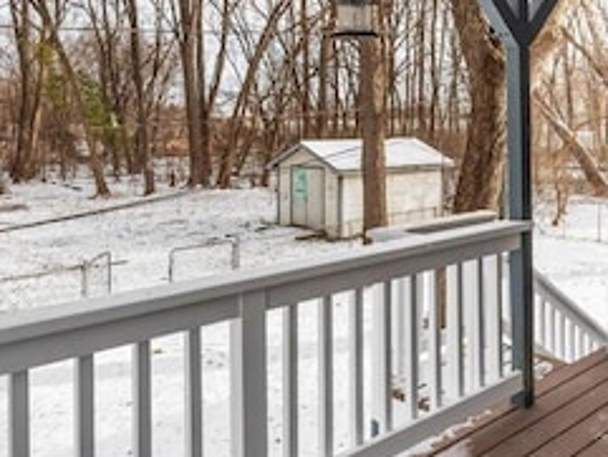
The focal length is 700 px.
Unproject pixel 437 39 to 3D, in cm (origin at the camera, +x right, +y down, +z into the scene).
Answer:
(163, -230, 815)

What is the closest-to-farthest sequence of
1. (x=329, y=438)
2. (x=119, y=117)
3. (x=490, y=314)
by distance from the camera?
(x=329, y=438)
(x=490, y=314)
(x=119, y=117)

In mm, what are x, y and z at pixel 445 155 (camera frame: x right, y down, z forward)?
(1664, -861, 7982)

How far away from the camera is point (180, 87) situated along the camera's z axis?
6.05 meters

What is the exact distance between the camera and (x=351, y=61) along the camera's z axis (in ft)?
23.5

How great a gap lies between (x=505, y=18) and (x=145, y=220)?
151 inches

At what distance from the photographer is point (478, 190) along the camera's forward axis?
7.17 m

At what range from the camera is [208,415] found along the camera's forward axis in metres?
5.45

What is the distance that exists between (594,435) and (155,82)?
4449 mm

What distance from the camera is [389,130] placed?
7.60 m

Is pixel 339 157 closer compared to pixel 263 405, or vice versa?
pixel 263 405

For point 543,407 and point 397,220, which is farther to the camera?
point 397,220

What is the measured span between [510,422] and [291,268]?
146cm

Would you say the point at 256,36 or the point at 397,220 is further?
the point at 397,220

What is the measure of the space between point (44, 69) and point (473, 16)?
394 centimetres

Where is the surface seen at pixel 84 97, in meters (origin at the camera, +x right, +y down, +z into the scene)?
(-1.68, -1.07, 5.87)

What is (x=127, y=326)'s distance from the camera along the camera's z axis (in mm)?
2129

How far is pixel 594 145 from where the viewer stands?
1290 centimetres

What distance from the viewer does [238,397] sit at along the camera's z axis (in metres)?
2.35

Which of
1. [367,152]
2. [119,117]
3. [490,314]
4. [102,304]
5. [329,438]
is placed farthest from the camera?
[367,152]

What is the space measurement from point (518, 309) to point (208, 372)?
338 cm

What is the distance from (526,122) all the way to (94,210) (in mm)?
3772

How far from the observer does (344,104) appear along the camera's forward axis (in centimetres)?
714
